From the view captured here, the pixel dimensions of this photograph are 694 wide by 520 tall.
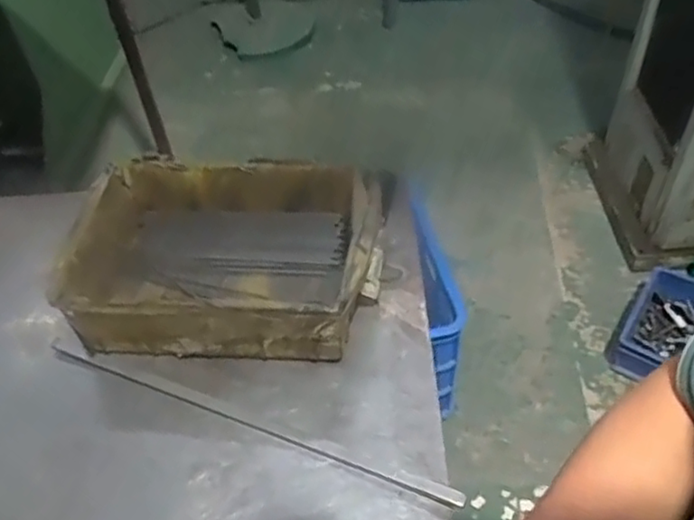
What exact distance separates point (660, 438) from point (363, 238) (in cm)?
26.0

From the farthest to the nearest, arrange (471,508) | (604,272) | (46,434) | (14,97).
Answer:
(14,97), (604,272), (471,508), (46,434)

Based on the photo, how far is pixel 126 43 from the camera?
1420 millimetres

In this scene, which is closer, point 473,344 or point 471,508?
point 471,508

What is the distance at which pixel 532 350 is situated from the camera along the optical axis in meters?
1.346

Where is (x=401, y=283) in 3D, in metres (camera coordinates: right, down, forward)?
(0.050, 0.022, 0.587)

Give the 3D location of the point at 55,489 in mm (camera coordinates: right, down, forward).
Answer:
(-214, 169, 476)

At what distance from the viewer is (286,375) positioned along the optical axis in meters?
0.536

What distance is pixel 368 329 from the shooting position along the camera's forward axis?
1.832 feet

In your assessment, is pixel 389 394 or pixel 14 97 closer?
pixel 389 394

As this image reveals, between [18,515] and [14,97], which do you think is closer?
[18,515]

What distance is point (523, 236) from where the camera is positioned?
155.4 centimetres

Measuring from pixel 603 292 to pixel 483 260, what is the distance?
26.5cm

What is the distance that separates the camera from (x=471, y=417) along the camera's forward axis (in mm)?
1248

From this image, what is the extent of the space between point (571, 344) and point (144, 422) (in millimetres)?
1050

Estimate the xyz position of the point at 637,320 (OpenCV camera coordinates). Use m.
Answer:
(0.595, 0.123, 1.326)

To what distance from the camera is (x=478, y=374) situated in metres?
1.307

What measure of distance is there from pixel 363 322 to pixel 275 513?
0.177 metres

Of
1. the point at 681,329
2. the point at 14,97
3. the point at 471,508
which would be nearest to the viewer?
the point at 471,508

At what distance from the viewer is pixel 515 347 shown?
4.432 ft

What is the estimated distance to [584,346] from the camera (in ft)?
4.385

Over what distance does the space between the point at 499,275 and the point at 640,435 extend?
1085 millimetres

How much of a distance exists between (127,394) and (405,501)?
235 mm
